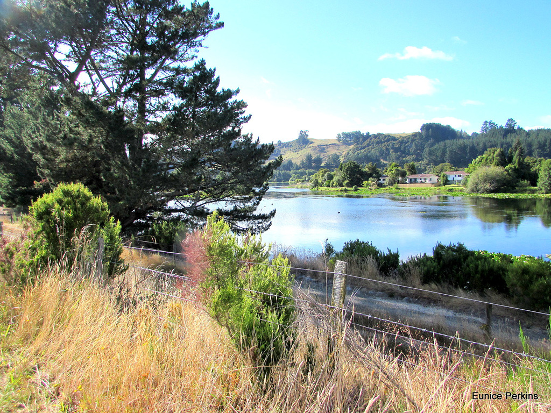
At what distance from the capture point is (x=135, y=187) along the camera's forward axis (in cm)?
970

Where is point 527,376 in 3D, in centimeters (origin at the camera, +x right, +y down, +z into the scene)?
(199, 134, 250)

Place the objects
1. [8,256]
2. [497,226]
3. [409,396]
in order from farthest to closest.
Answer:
[497,226], [8,256], [409,396]

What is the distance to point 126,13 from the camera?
36.3ft

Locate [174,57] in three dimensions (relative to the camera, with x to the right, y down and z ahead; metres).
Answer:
(-3.77, -5.55, 11.73)

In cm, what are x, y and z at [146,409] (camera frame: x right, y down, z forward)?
(-76, 120, 186)

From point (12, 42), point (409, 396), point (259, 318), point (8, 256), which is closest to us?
point (409, 396)

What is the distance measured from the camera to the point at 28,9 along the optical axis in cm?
939

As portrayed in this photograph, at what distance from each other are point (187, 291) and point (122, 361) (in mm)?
751

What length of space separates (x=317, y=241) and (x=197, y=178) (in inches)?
379

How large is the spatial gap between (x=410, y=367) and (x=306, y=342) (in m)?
1.03

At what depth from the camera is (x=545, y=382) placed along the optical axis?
90.9 inches

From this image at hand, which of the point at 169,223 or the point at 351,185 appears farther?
the point at 351,185

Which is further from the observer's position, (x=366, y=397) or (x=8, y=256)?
(x=8, y=256)

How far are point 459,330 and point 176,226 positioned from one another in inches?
379

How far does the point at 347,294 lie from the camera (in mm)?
6918

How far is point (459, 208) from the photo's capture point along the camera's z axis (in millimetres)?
36469

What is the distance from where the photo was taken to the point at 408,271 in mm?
8594

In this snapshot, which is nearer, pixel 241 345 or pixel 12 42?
pixel 241 345

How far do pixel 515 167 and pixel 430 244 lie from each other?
60.2 metres

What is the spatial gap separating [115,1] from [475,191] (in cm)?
6666

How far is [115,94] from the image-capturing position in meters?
10.4

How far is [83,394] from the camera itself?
6.29 ft
